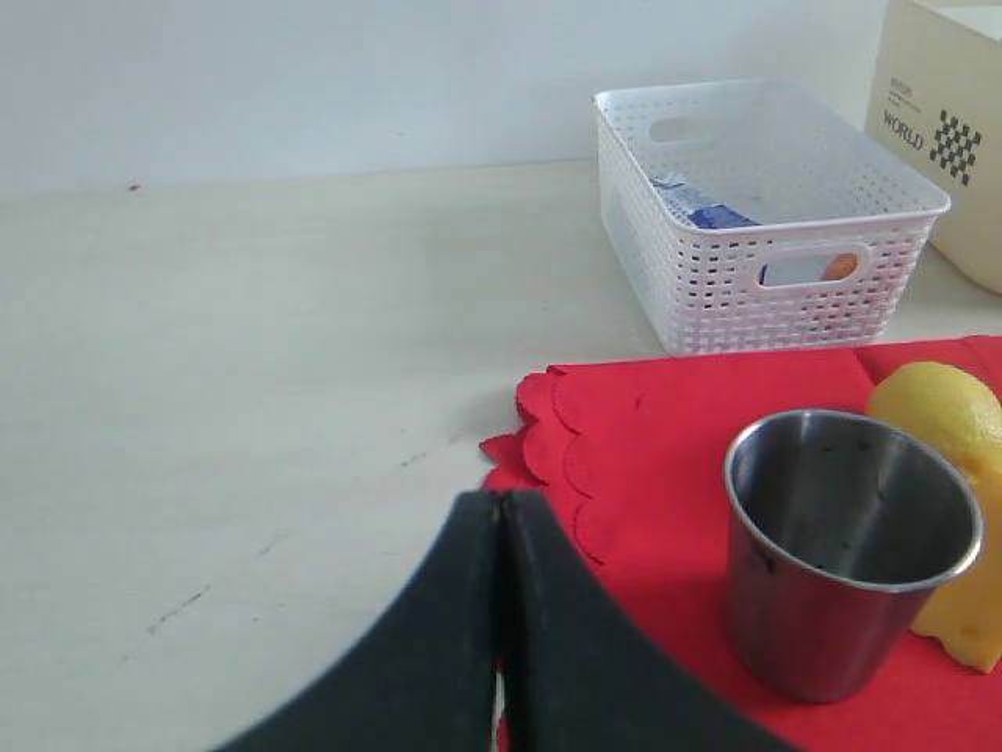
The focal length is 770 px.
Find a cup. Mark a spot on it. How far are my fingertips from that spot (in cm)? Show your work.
Where the fingertips would meet: at (509, 546), depth ≈ 12.0 cm
Cup: at (854, 517), depth ≈ 29.0 cm
Forward = object depth - fingertip depth = 29.0 - 12.0 = 17.0 cm
Right of the fingertips ≈ 13.1 cm
Down from the fingertips ≈ 3.4 cm
Total distance = sqrt(forward^2 + right^2 + down^2) = sqrt(17.0^2 + 13.1^2 + 3.4^2) = 21.7 cm
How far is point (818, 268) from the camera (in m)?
0.418
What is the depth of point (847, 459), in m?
0.283
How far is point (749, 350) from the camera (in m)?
0.434
